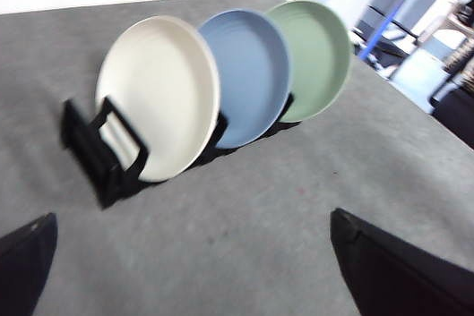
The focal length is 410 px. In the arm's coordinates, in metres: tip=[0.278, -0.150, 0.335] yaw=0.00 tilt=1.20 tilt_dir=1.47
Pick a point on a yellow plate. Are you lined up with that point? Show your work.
Yellow plate: pixel (159, 98)
Going straight down, the gripper lands: below the picture
Gap right in the picture: about 0.009 m
Gap up in the picture: about 0.358 m
Picture right, in the arm's axes = (cos(yaw), sin(yaw)) = (cos(0.00), sin(0.00)) = (1.000, 0.000)
Picture up, in the arm's axes = (-sin(yaw), cos(yaw)) = (0.000, 1.000)
Move = gap right * picture right + gap up * picture up = 0.009 * (1.000, 0.000) + 0.358 * (0.000, 1.000) = (0.009, 0.358) m
Target = tip + move = (0.278, -0.150) + (0.009, 0.358) = (0.287, 0.208) m
Length of the move = sqrt(0.009^2 + 0.358^2) = 0.358 m
Lined up (within 0.02 m)? 0.358 >= 0.02, so no
